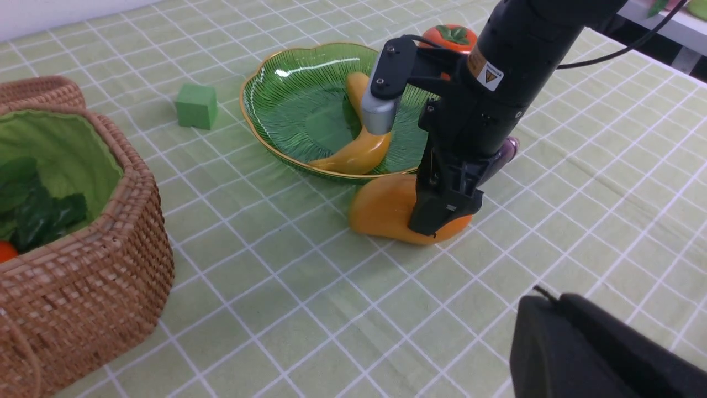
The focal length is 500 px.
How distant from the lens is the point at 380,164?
54.7 centimetres

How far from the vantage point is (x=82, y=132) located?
0.37 meters

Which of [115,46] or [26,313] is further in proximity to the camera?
[115,46]

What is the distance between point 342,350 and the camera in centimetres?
40.8

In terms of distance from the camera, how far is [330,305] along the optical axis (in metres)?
0.44

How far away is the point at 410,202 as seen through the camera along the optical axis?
44.2 cm

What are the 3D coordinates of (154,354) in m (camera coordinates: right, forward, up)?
(-0.155, 0.383, -0.114)

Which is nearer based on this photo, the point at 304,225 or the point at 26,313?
the point at 26,313

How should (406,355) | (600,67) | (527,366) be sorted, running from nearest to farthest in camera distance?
(527,366), (406,355), (600,67)

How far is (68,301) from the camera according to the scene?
30.2cm

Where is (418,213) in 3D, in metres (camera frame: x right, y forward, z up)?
(0.052, 0.420, -0.007)

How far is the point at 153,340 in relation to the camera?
39.0cm

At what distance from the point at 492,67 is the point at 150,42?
509 millimetres

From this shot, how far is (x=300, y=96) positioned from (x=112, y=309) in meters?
0.37

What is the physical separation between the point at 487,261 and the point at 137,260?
1.043 feet

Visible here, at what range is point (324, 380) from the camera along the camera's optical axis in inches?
15.28

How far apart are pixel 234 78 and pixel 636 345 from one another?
610 millimetres

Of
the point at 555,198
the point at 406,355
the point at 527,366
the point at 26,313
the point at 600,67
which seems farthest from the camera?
the point at 600,67

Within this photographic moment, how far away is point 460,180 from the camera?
38.2 centimetres

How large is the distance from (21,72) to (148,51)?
0.483 ft

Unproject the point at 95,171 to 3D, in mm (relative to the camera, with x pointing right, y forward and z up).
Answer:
(-199, 381, 26)

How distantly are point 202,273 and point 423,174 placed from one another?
211 mm

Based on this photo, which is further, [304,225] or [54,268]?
[304,225]
